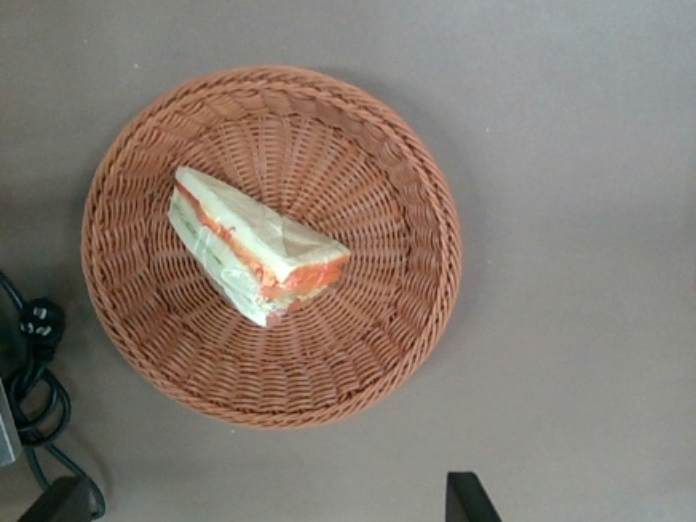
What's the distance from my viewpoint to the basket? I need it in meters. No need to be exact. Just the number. 0.46
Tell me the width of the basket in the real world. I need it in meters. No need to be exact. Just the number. 0.29
